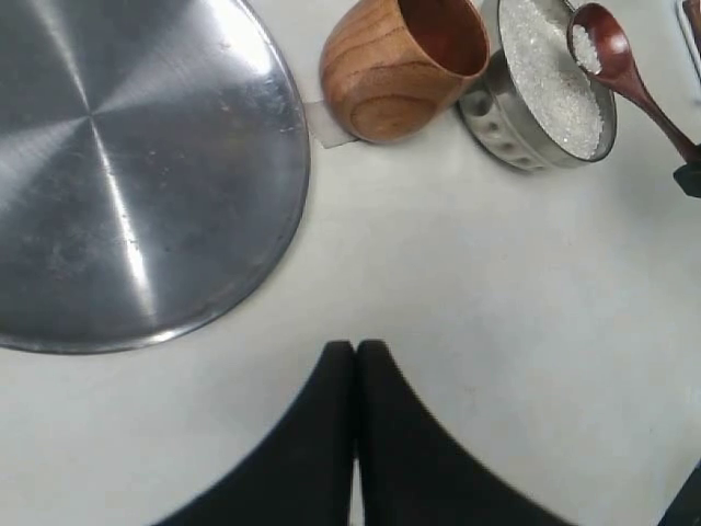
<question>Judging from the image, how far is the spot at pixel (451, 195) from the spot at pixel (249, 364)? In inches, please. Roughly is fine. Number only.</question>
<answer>7</answer>
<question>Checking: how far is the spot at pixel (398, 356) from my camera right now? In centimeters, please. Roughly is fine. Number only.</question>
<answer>30</answer>
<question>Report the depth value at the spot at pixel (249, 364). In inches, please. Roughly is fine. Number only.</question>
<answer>10</answer>
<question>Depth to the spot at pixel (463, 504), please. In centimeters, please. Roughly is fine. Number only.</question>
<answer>6</answer>
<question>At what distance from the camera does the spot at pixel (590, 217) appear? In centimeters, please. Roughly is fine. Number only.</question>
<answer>48</answer>
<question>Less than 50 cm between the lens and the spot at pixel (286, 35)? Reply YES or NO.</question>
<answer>YES</answer>
